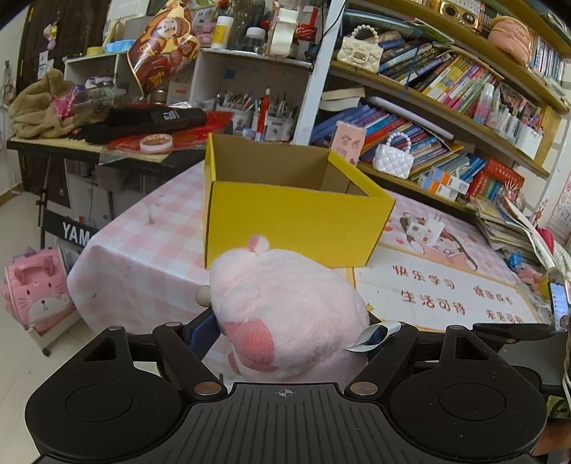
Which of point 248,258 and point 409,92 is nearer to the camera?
point 248,258

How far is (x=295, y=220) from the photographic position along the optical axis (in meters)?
0.308

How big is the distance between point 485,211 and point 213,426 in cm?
86.4

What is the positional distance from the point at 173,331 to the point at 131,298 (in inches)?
12.08

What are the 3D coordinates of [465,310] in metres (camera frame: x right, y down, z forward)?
(0.300, 0.109, 0.369)

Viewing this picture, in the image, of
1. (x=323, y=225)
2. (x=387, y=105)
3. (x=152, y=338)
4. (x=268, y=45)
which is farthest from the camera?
(x=387, y=105)

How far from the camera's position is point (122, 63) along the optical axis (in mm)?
712

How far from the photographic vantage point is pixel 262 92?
0.932 m

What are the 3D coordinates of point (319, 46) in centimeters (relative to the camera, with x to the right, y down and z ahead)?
(9.0, -55.2, 58.7)

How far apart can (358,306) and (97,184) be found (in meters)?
1.315

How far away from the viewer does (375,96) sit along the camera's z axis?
0.686m

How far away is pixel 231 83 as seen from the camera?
933 millimetres

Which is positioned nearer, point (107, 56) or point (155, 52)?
point (155, 52)

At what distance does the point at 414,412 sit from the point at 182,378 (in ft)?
0.197

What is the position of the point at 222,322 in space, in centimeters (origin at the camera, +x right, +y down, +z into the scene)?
(-3.0, 3.5, 11.7)

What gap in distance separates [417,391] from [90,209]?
1474mm

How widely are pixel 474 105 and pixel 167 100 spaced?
3.601 ft

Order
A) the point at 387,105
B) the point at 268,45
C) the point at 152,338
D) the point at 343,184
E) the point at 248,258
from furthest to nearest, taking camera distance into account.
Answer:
the point at 387,105
the point at 268,45
the point at 343,184
the point at 248,258
the point at 152,338

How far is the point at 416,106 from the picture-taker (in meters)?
0.726

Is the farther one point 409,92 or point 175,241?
point 409,92

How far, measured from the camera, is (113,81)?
0.763 m

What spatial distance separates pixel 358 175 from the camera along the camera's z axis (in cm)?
41.0

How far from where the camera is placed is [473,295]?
16.22 inches
